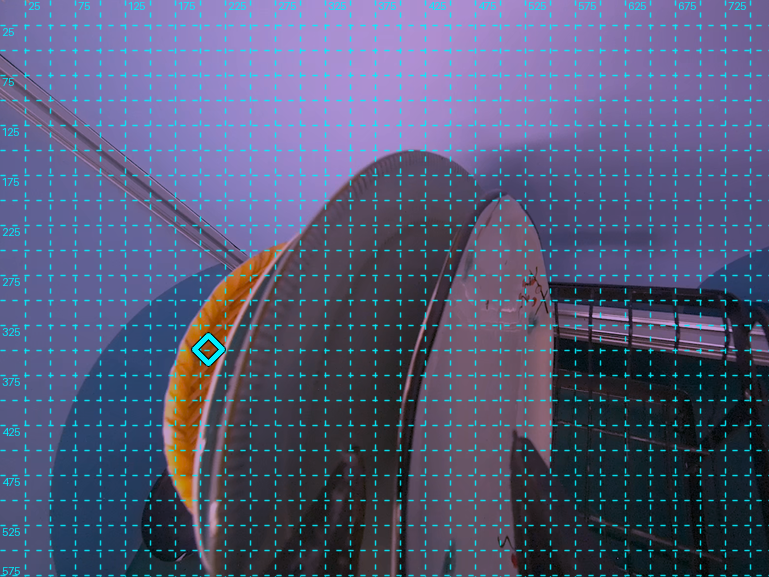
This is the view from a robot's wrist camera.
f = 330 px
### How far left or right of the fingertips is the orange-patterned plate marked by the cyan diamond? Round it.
left 11 cm

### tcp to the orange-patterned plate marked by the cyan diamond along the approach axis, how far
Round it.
~7 cm

